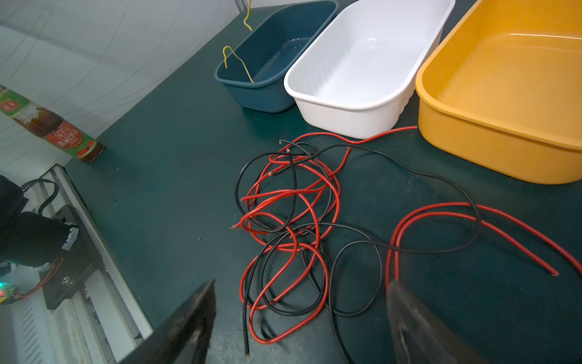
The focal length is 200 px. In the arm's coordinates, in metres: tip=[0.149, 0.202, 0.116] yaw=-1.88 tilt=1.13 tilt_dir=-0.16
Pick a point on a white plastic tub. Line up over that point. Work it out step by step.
White plastic tub: pixel (348, 80)
Going straight down, the gripper lands at: (335, 312)
Offset right in the image ≈ 0.056 m
Offset up in the image ≈ 0.310 m
Image right, in the arm's axes = (cos(yaw), sin(yaw)) = (cos(-1.88), sin(-1.88)) = (-0.304, -0.953)
Image up, in the arm's axes = (-sin(yaw), cos(yaw)) = (0.953, -0.304)
Move = offset right · image right + offset up · image up = 0.056 · (-0.304, -0.953) + 0.310 · (0.953, -0.304) = (0.278, -0.148) m
Goal = tip + move = (0.149, 0.202) + (0.278, -0.148) = (0.427, 0.054) m
Length of the move = √(0.278² + (-0.148)²) = 0.315 m
Lined up already (within 0.02 m)? 0.315 ≥ 0.02, so no
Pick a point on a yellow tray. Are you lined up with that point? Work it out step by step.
Yellow tray: pixel (500, 77)
Going straight down, the gripper lands at: (335, 312)
Offset right in the image ≈ 0.234 m
Offset up in the image ≈ 0.227 m
Image right, in the arm's axes = (cos(yaw), sin(yaw)) = (cos(-1.88), sin(-1.88)) = (-0.304, -0.953)
Image up, in the arm's axes = (-sin(yaw), cos(yaw)) = (0.953, -0.304)
Move = offset right · image right + offset up · image up = 0.234 · (-0.304, -0.953) + 0.227 · (0.953, -0.304) = (0.145, -0.292) m
Goal = tip + move = (0.149, 0.202) + (0.145, -0.292) = (0.294, -0.090) m
Length of the move = √(0.145² + (-0.292)²) = 0.326 m
Lined up (within 0.02 m)? 0.326 ≥ 0.02, so no
